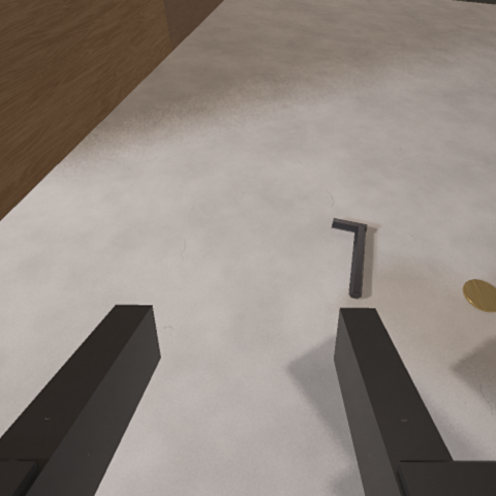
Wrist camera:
Operator: How far off is the surface at (226,123) from the fingertips in each gripper direction (cm)?
Robot: 4.4 left / 6.6 up / 26.7 forward
Operator: aligned with the hex key within 3 centimetres?
Robot: no
Operator: Along the approach direction, how far must the gripper still advance to reach the hex key (cm)? Leave out the unit.
Robot: 10.1
Operator: how far should the hand go to the side and up or down to be in front of the surface at (200,98)
Report lengths in cm.
Robot: 8.0 left / 9.3 up
Operator: Determine the vertical component, in the gripper camera image, of the surface at (121,174)'s offset from the gripper's pointing line. Report lengths in cm.
Robot: 2.8 up
Operator: Lateral shift needed to align the end effector with the coin (cm)?
Robot: 14.7 right
Operator: Left/right offset of the surface at (121,174) with respect to the end effector (cm)?
Robot: 12.3 left
